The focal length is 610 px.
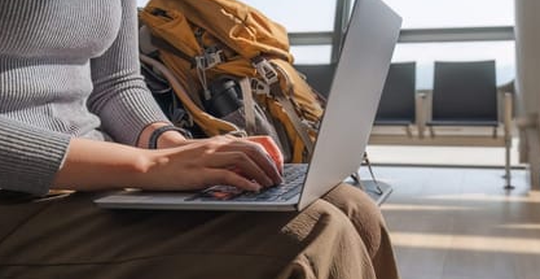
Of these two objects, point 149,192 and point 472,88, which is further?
point 472,88

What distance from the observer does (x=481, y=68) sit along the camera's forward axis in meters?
5.07

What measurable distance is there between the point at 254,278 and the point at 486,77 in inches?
190

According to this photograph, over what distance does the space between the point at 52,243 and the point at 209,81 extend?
3.12ft

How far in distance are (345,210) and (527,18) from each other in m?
4.78

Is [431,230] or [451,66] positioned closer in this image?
[431,230]

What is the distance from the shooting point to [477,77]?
5069 mm

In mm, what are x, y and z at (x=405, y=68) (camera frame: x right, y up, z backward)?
(1156, 606, -5144)

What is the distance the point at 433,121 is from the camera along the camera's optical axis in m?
4.84

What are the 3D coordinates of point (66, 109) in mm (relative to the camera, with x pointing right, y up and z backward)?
(-285, 42, -894)

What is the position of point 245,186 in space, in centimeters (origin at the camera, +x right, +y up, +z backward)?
(-3, -5, -69)

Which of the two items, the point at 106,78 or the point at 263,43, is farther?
the point at 263,43

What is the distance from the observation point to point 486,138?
560 cm

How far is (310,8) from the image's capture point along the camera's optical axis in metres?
6.24

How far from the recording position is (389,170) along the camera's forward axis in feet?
19.4

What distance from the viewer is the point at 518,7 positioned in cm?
506

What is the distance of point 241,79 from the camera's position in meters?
1.55

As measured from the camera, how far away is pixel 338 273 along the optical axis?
0.61 meters

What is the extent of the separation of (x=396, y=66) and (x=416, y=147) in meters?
1.51

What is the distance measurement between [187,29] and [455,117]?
12.6 ft

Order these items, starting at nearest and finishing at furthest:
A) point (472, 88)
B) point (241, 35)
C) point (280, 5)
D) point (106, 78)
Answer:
point (106, 78) → point (241, 35) → point (472, 88) → point (280, 5)

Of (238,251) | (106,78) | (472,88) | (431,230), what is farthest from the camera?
(472,88)

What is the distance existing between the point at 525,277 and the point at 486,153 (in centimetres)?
410
